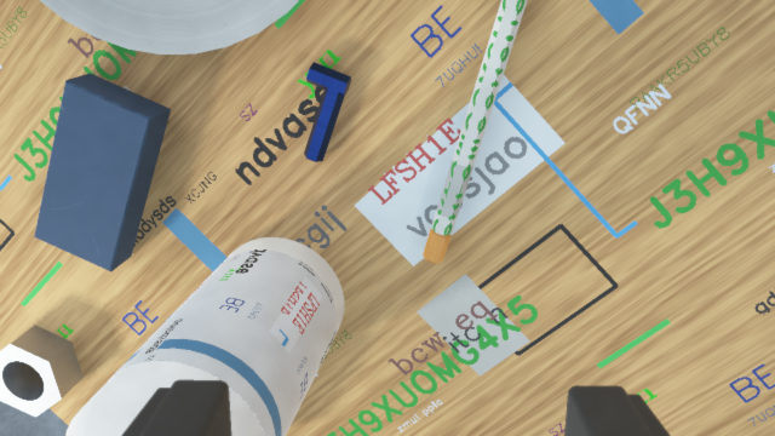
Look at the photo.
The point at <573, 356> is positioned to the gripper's right.
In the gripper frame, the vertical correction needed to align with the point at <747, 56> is 4.3cm up.
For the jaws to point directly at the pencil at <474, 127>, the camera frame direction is up.
